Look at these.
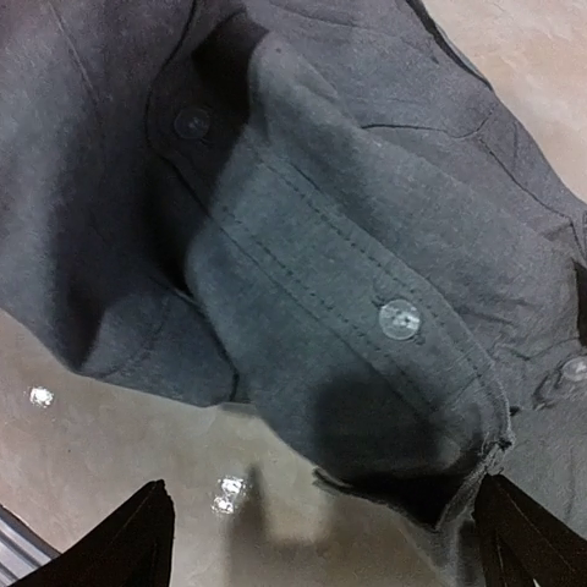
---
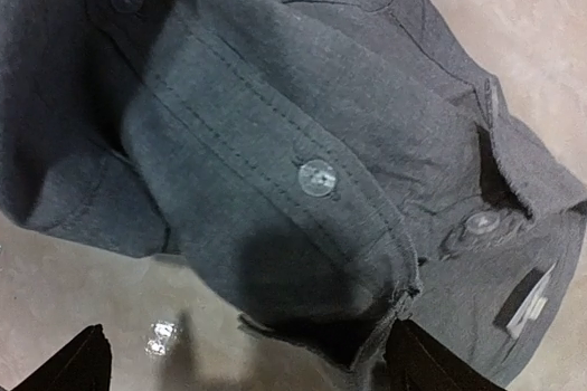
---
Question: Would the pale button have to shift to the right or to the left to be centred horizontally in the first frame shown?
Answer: left

